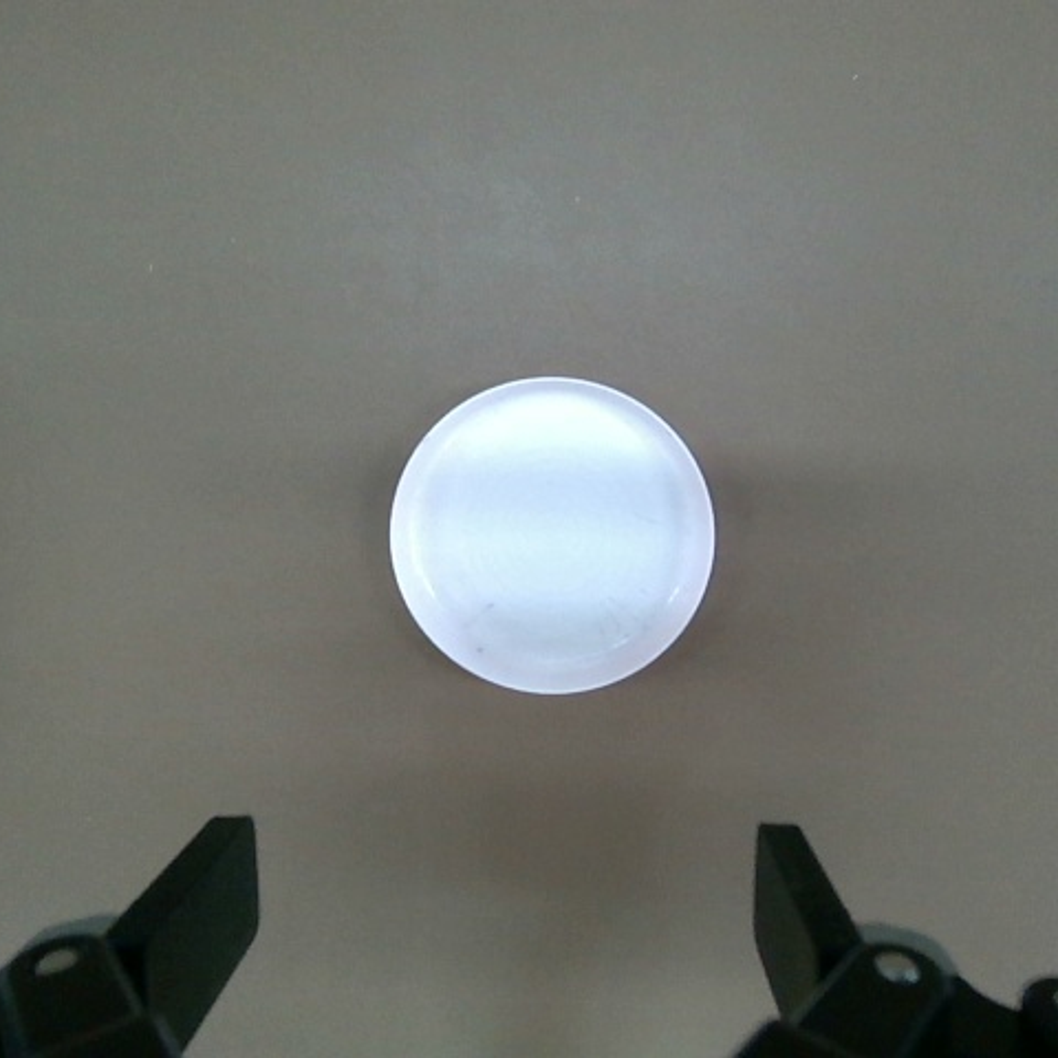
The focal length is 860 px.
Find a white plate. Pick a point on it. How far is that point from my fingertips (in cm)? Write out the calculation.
Where the fingertips would meet: pixel (513, 843), depth: about 16.4 cm
White plate: pixel (552, 534), depth: about 50.1 cm
Ahead = object depth - fingertip depth = 50.1 - 16.4 = 33.7 cm
Right of the fingertips: about 0.0 cm
Down from the fingertips: about -5.9 cm
Straight-line distance = sqrt(ahead^2 + right^2 + down^2) = sqrt(33.7^2 + 0.0^2 + (-5.9)^2) = 34.2 cm
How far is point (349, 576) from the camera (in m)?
0.512
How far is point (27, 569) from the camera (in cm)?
51.2
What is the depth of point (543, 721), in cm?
52.8
